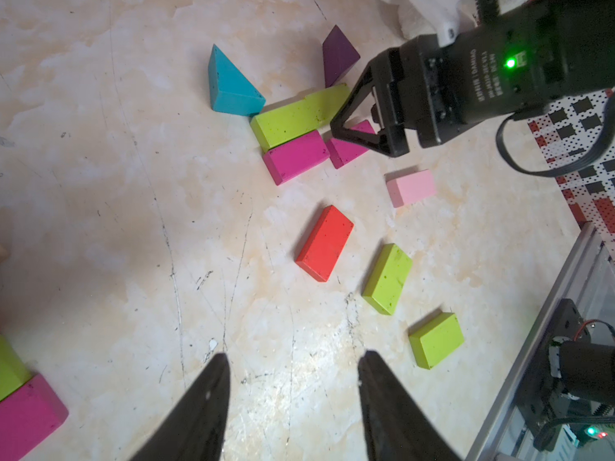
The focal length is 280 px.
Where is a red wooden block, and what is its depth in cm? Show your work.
Location: (319, 256)
Edges: (309, 274), (342, 214)
Span in the image = sqrt((342 - 309)^2 + (274 - 214)^2) = 68 px
Physical span: about 6.2 cm
Distance from the camera = focal length * physical span / span in the image = 280 * 6.2 / 68 = 25.5 cm
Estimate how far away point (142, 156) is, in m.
0.212
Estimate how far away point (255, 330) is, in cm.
22.1
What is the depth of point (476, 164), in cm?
39.9
